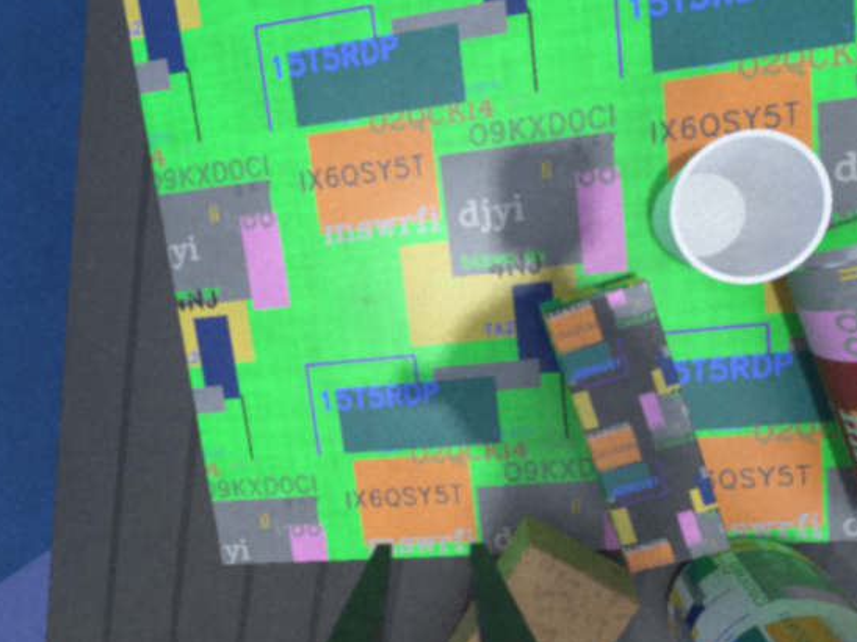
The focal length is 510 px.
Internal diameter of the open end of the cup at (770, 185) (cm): 5
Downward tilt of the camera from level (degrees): 78
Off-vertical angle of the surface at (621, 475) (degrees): 90
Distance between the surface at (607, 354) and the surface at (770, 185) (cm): 9
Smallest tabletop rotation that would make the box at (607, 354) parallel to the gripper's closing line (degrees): 71
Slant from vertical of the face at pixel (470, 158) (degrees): 90
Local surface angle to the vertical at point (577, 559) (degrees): 1
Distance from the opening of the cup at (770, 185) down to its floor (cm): 4
